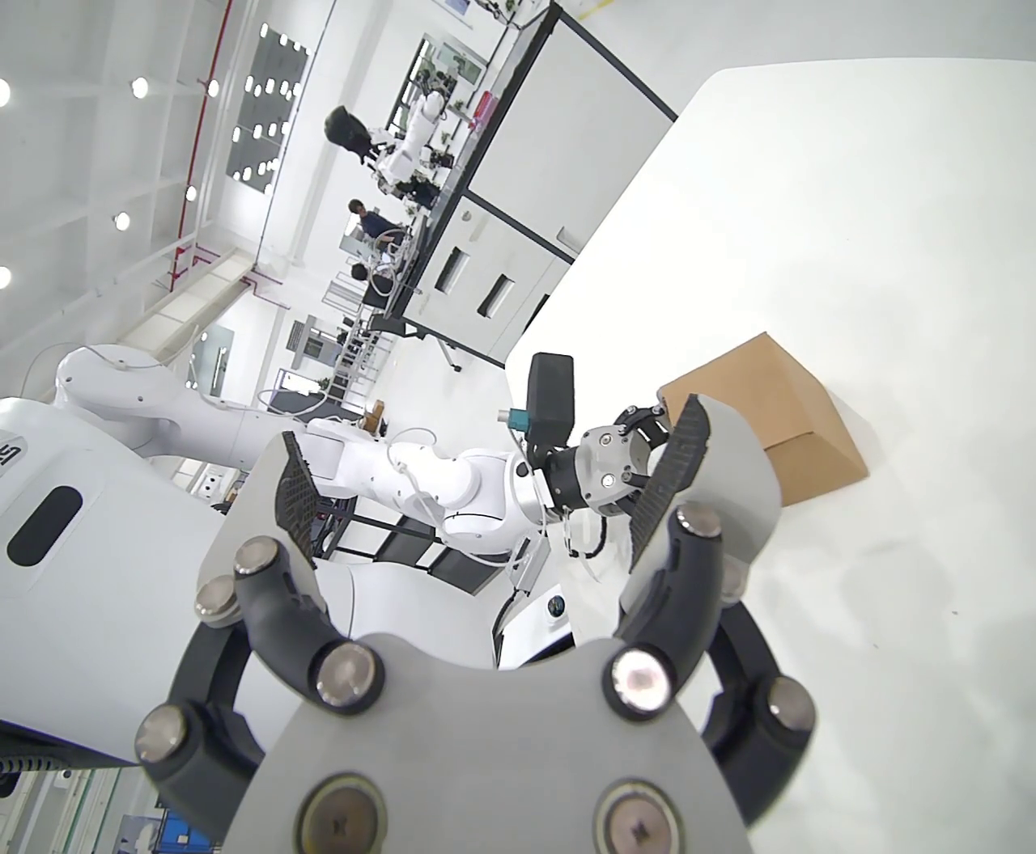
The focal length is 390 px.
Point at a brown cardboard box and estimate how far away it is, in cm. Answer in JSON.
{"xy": [786, 404], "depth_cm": 23.0}
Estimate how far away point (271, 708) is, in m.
0.308
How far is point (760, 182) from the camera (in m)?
0.414
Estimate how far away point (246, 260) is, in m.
5.975
